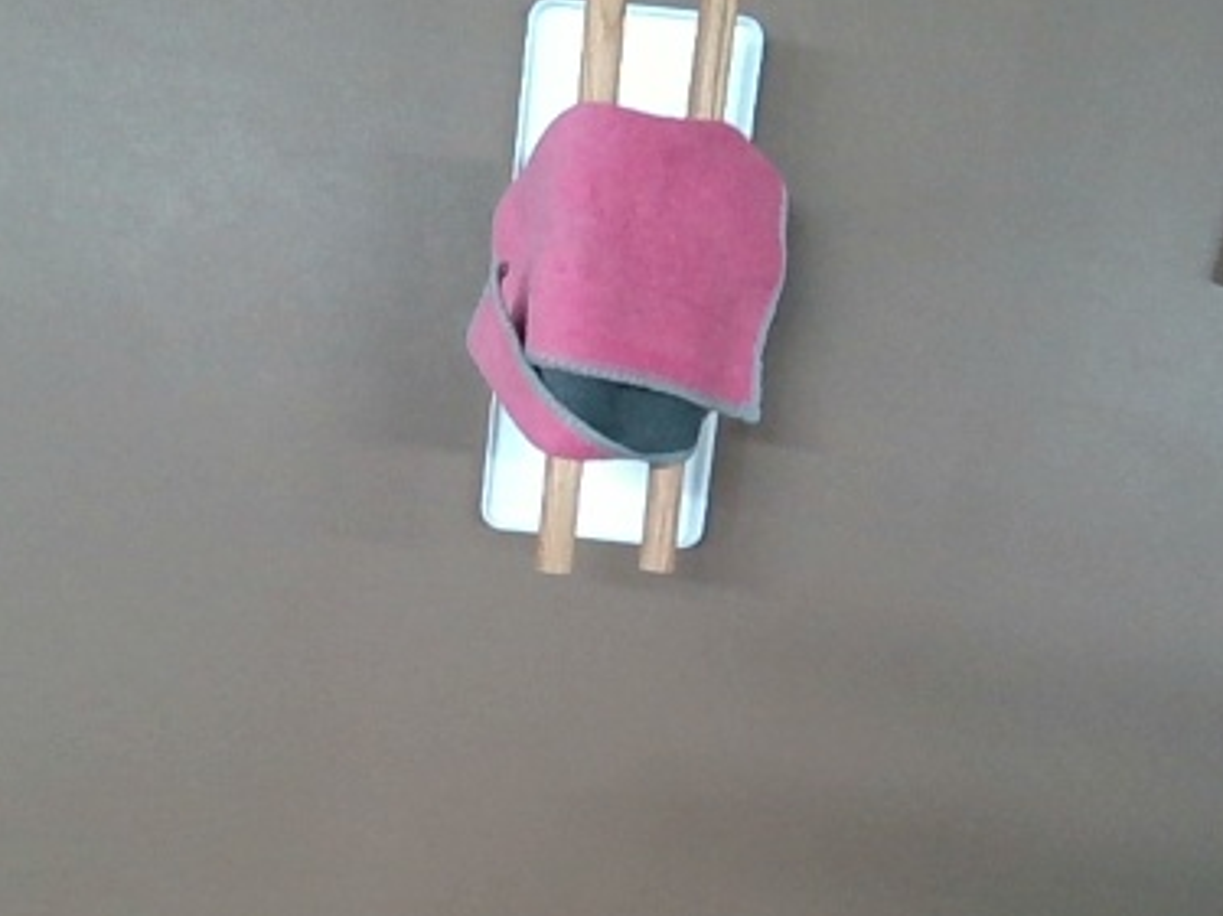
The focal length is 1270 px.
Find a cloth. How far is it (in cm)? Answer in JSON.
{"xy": [621, 324], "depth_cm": 46.6}
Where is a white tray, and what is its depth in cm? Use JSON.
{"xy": [657, 30], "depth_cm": 55.9}
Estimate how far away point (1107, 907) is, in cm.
64.2
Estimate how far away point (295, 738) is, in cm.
63.4
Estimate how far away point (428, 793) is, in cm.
63.8
